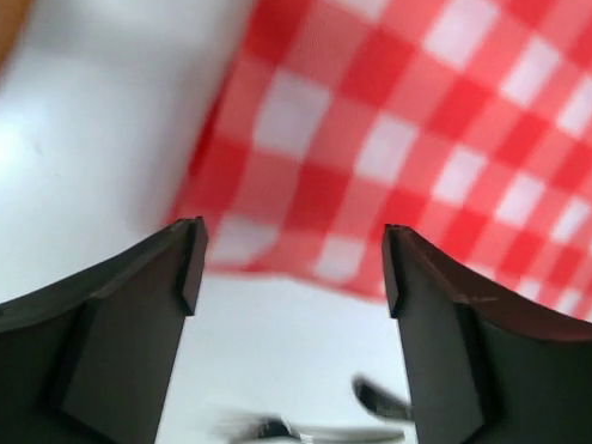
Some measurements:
Question: Is the gap between the fingertips and the cloth @ (462, 65) smaller than 0.06 m?
Answer: no

